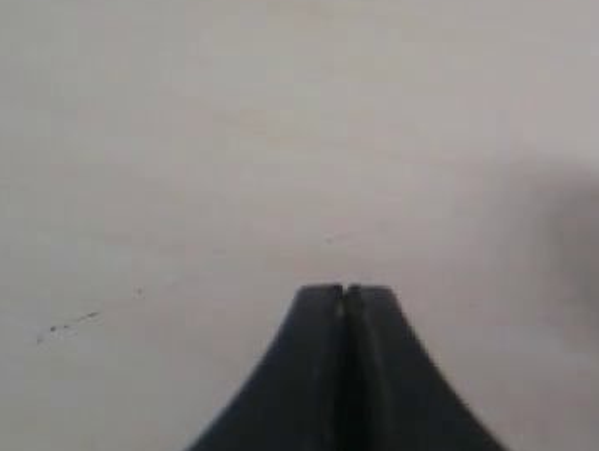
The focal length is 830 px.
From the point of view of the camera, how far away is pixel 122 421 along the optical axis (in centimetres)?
30.4

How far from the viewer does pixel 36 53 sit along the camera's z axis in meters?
0.465

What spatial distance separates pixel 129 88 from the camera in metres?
0.451

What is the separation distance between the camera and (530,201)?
0.416 meters

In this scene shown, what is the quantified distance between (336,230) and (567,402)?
4.90 inches

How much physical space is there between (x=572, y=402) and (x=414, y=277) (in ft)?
0.271

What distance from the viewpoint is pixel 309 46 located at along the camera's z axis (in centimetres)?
51.0

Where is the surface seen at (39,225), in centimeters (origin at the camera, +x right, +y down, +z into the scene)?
(-11.2, -0.1, 37.0)

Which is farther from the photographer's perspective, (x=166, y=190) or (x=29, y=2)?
(x=29, y=2)

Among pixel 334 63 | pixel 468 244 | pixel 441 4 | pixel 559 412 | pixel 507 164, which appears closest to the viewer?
pixel 559 412

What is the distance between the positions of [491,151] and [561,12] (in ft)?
0.669

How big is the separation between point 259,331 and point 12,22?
266mm

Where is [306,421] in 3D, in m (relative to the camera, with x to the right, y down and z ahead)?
(0.001, 0.019, 0.084)

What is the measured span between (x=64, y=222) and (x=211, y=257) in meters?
0.067

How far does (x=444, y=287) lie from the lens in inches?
14.40

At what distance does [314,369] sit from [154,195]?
308mm

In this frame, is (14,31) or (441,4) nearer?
(14,31)

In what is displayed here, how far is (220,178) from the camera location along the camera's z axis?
40.6 centimetres

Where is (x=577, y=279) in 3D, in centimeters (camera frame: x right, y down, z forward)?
(12.7, 2.4, 37.8)

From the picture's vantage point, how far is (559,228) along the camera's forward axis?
40.3 cm

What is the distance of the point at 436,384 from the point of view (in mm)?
91

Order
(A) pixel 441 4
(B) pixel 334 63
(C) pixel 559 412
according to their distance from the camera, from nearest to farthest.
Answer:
(C) pixel 559 412 → (B) pixel 334 63 → (A) pixel 441 4
